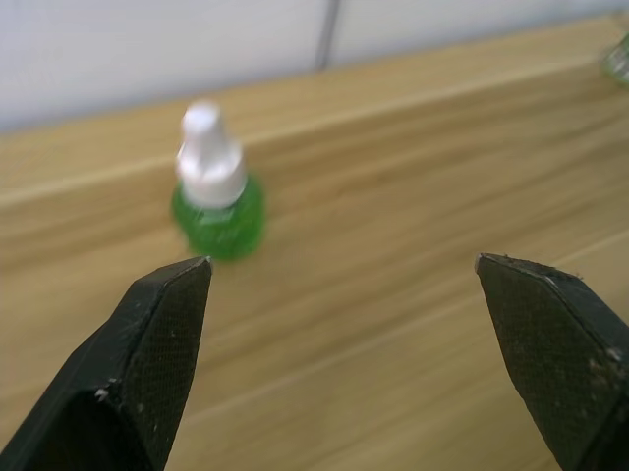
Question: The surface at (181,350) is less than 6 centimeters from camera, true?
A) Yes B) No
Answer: B

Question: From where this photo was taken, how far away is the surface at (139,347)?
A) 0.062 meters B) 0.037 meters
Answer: A

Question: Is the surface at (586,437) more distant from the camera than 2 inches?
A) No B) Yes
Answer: B

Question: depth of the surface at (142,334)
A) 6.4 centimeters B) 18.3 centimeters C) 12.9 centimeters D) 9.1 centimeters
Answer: A

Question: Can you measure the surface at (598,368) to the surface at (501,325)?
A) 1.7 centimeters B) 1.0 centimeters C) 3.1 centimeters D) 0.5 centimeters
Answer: C

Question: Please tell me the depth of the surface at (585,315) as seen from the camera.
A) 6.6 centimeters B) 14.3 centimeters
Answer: A

